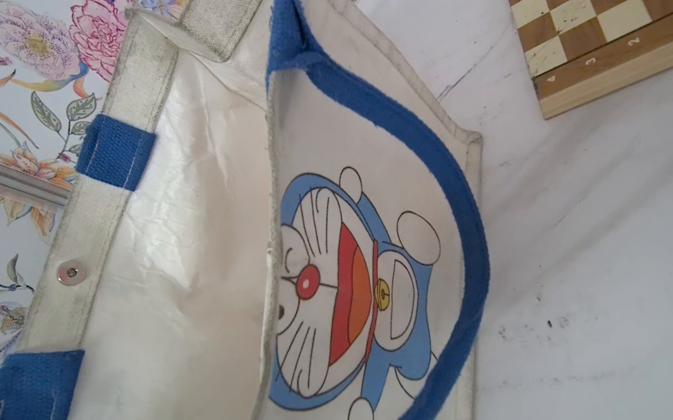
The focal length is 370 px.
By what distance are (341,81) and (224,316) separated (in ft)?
0.643

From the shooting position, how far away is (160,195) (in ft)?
0.860

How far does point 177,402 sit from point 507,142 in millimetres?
311

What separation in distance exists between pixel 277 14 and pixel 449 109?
0.869 feet

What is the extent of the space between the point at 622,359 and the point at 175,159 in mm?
314

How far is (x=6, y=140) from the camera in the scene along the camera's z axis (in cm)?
76.1

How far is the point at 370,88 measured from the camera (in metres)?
0.173

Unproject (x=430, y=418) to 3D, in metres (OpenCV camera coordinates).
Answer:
(0.046, 0.095, 0.173)

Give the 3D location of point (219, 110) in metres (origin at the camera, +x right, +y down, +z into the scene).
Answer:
(-0.084, -0.065, 0.276)

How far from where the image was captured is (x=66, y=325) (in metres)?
0.221

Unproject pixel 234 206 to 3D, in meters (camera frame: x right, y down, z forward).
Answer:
(-0.080, -0.002, 0.298)

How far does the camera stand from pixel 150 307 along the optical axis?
25.1 centimetres

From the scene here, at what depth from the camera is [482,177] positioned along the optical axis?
12.63 inches

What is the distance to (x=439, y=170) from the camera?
212 mm

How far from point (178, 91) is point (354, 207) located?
13.9 cm

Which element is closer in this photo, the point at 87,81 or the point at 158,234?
the point at 158,234

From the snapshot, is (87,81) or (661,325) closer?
(661,325)

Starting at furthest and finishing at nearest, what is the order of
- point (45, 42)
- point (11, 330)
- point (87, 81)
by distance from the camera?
point (11, 330) → point (87, 81) → point (45, 42)

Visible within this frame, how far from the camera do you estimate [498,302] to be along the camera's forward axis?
0.902ft

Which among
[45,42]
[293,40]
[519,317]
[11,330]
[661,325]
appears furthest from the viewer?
[11,330]

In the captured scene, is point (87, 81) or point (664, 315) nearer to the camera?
point (664, 315)

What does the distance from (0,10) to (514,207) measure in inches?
28.82

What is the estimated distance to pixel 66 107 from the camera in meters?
0.711
